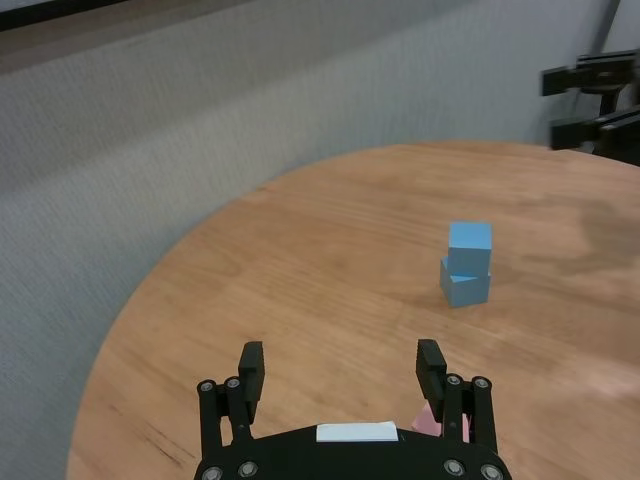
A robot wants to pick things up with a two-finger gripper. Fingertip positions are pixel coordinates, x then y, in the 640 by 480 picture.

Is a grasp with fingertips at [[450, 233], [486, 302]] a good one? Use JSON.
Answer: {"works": true}

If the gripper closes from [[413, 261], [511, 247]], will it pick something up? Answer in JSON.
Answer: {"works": true}

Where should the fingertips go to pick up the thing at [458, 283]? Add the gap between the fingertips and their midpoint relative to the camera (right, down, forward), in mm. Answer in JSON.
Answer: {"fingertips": [[428, 260], [503, 268]], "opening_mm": 57, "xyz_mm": [120, 16, 313]}

